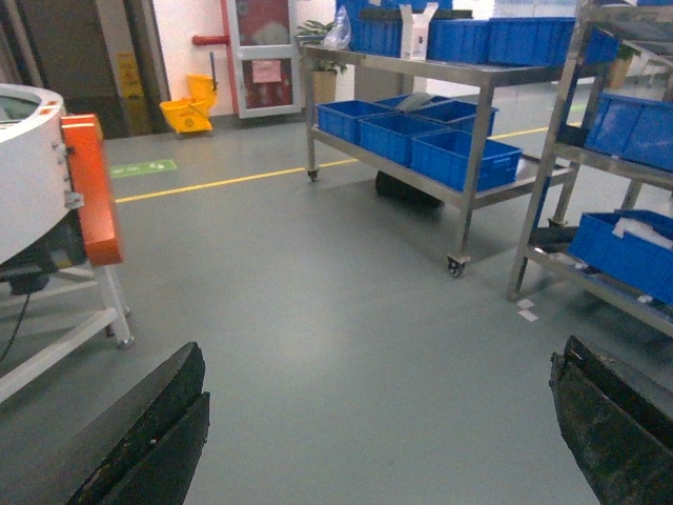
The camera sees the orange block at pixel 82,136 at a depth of 115.5 cm.
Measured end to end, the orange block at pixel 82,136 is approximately 42.2 cm.
